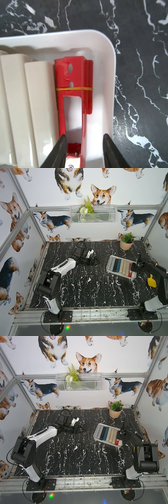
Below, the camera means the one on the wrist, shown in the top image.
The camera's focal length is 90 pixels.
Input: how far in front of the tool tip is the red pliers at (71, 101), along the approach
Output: Approx. 4.9 centimetres
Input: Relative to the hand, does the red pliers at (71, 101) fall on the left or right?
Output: Left
